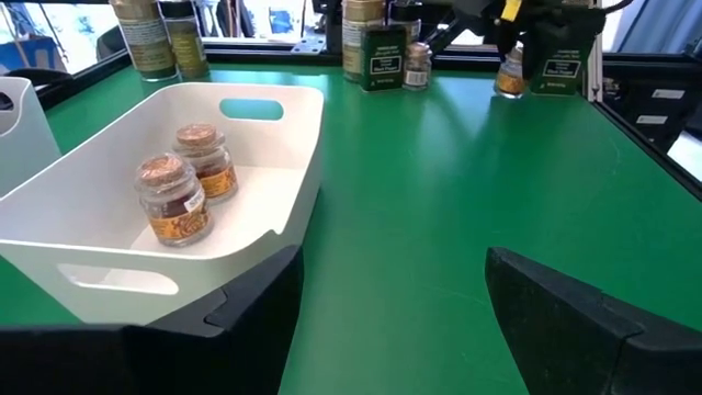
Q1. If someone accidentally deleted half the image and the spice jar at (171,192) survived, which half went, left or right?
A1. right

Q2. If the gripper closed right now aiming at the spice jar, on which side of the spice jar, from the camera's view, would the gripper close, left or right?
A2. right

